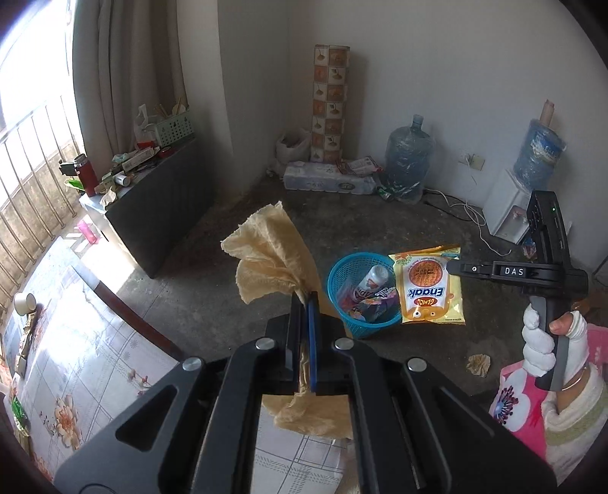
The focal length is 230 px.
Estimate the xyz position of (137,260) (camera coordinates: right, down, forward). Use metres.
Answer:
(-0.706, 0.079, 0.799)

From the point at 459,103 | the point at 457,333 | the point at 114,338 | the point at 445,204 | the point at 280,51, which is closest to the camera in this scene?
the point at 114,338

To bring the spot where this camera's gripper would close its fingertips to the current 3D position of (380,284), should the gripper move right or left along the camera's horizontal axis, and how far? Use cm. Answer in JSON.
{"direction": "right", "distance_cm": 23.1}

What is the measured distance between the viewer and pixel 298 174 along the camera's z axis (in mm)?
1244

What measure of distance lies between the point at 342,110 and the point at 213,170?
2.574ft

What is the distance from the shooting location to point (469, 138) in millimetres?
1018

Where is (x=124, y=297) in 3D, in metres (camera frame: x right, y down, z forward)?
(-0.831, 0.257, 0.814)

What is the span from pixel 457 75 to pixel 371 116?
60.3cm

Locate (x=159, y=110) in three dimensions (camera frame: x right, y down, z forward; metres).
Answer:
(-0.689, -0.617, 0.813)

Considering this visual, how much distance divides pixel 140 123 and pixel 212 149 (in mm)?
426

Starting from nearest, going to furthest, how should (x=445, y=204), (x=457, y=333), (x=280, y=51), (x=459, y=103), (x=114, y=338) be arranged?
(x=114, y=338), (x=457, y=333), (x=459, y=103), (x=280, y=51), (x=445, y=204)

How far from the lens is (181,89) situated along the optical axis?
2.878ft

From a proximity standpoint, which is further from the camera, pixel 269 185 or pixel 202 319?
pixel 269 185

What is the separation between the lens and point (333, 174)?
4.084 ft

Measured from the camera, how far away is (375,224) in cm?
112.6

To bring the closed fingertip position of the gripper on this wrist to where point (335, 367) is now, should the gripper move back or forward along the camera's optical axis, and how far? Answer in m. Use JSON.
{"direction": "back", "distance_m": 0.059}

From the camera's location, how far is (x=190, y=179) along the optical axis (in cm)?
98.2

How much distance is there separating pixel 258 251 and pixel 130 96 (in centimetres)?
118.2

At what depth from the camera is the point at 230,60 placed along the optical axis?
76.4 centimetres

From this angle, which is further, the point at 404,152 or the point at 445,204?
the point at 445,204

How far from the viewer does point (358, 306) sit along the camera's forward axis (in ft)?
2.173

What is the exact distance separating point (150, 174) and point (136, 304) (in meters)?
0.559

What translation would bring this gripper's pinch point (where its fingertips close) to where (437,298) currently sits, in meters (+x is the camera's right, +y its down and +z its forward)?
(0.147, 0.029, 0.096)

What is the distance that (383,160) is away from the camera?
136.5cm

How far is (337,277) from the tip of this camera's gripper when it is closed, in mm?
587

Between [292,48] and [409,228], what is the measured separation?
127.2cm

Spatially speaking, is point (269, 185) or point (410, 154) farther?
point (269, 185)
